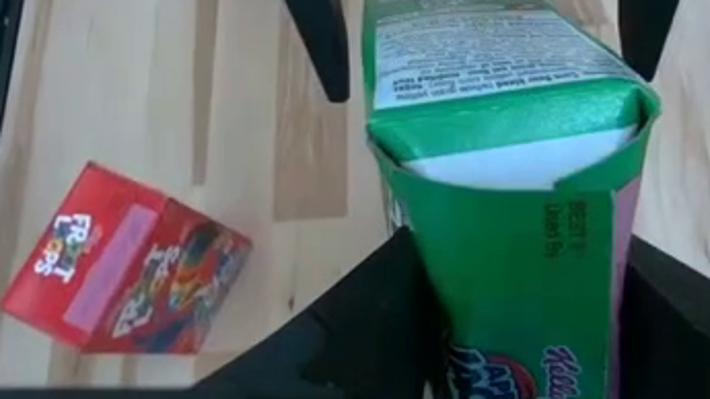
Prompt: Checking: how far is the spot at pixel (486, 367) from the spot at pixel (17, 35)?
A: 92.4 centimetres B: 49.4 centimetres
Response: B

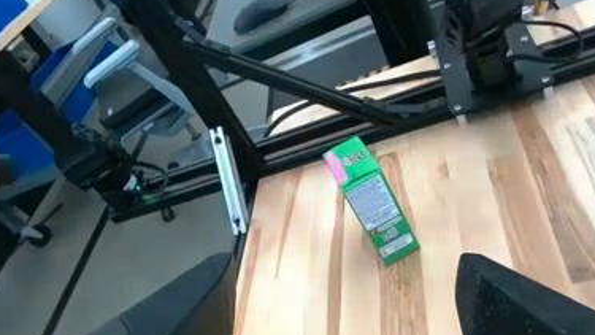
Prompt: Checking: how far is the spot at pixel (265, 226) from the spot at pixel (422, 234)?
A: 14.0 centimetres B: 22.9 centimetres
Response: B

